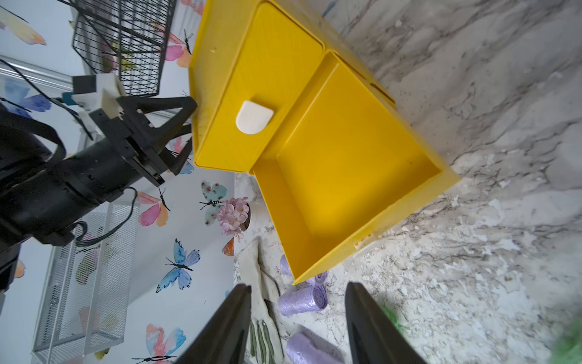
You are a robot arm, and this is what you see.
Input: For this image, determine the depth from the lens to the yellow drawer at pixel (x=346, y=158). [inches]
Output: Approximately 9.9 in.
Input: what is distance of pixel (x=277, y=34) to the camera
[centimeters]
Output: Approximately 16.9 cm.
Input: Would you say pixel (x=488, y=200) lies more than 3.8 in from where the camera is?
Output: Yes.
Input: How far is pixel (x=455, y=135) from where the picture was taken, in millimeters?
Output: Approximately 236 mm.
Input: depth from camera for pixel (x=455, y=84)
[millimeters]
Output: Approximately 241 mm.
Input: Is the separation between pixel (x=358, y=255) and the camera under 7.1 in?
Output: No.
